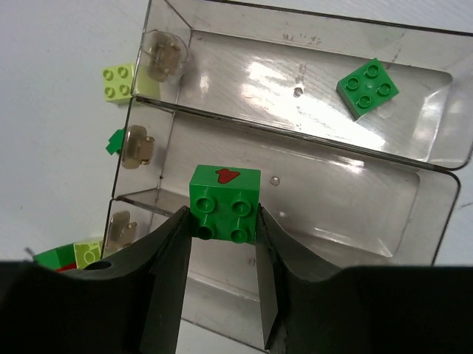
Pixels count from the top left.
Prompt: Suppose wrapping paper unrolled sideways across the frame reached the small green brick at (117, 77) first and the dark green lego at (224, 193) second. Which edge, left or right, did it start at?
Response: left

Prompt: If the photo were a map with north at the top, would the dark green lego at (224, 193) be south of the small green brick at (117, 77)?
Response: yes

Prompt: To pan the camera from the small green brick at (117, 77) toward the dark green lego at (224, 193), which way should it not turn, left or right?
Response: left

Prompt: If the robot collected items in top-down order as shown in the photo, which of the dark green lego at (224, 193) or the small green brick at (117, 77) would be collected later?
Response: the dark green lego

